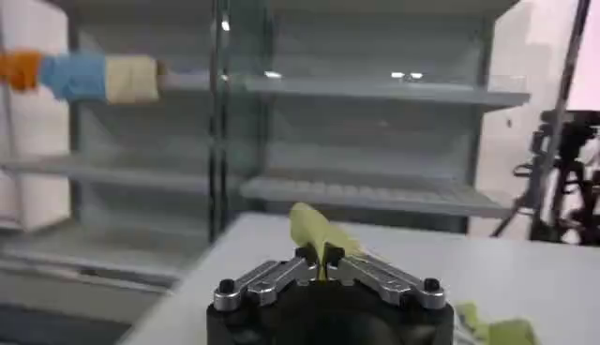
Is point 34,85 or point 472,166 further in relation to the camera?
point 472,166

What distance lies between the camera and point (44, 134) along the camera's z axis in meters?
1.612

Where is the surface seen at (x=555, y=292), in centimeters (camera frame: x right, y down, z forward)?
(33.4, 15.3, 40.2)

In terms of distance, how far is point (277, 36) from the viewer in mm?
1354

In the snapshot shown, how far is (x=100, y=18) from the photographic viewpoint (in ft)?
4.626

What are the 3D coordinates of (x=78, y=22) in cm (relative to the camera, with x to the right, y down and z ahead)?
(-104.5, -72.0, 143.9)

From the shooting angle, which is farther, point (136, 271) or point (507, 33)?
point (507, 33)

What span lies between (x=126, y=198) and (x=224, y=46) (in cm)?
99.3

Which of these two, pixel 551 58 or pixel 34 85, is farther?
pixel 551 58

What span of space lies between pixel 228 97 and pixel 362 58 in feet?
2.212

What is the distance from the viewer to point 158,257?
1.258m

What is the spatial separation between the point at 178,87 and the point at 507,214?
116.3 centimetres

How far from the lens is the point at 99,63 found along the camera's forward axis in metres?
1.081

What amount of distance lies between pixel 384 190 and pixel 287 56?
72.5 centimetres

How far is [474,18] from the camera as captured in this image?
1.219m

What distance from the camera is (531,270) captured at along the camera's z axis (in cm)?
46.0

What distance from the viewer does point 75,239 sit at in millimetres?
1360

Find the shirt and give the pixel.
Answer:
[314, 230]
